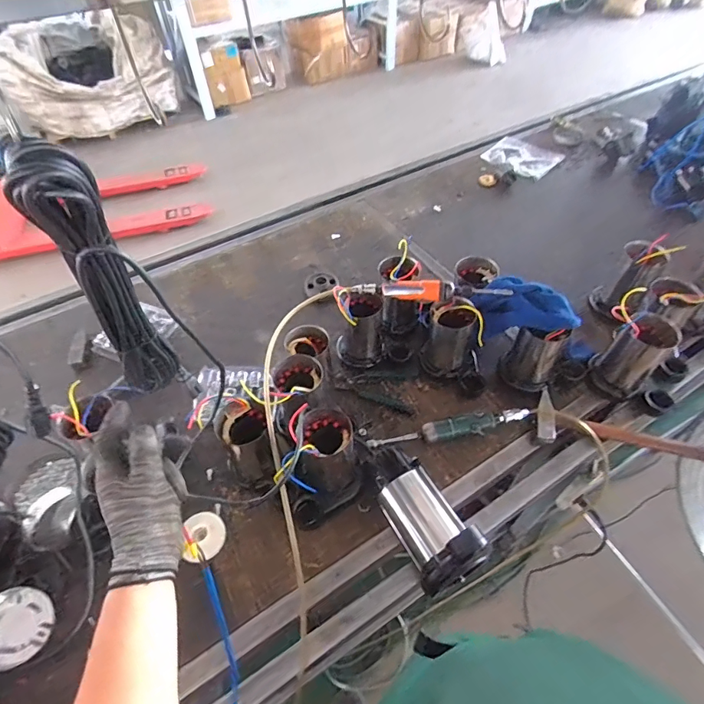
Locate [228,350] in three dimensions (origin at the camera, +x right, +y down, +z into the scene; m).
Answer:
(-0.303, -0.005, 1.067)

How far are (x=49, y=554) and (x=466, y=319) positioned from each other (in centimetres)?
86.4

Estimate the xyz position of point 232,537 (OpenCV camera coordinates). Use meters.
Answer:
(-0.208, 0.324, 0.763)

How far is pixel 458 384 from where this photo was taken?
0.962m

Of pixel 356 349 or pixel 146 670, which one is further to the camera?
pixel 356 349

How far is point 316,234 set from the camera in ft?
4.409

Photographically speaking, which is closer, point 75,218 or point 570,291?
point 75,218

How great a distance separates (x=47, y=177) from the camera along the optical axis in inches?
13.18

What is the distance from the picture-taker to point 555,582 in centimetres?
129.0

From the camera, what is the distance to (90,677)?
348 mm

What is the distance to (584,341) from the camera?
104.7cm

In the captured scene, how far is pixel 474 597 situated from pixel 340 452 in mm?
948

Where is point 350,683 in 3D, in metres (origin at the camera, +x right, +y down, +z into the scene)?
(-0.005, 0.938, 1.236)

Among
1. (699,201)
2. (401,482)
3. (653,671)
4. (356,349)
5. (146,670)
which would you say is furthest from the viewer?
(699,201)

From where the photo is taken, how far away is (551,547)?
1.452 metres

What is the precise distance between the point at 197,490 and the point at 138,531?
1.463 ft

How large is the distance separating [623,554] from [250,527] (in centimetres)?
114.1

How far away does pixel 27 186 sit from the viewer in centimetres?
32.9

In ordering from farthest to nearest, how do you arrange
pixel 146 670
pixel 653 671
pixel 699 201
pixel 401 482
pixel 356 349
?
pixel 699 201 → pixel 653 671 → pixel 356 349 → pixel 401 482 → pixel 146 670

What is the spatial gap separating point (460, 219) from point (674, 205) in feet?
2.305

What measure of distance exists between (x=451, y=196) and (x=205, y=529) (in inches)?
49.41

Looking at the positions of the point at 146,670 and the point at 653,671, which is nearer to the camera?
the point at 146,670

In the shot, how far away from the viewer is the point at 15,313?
124.3 cm
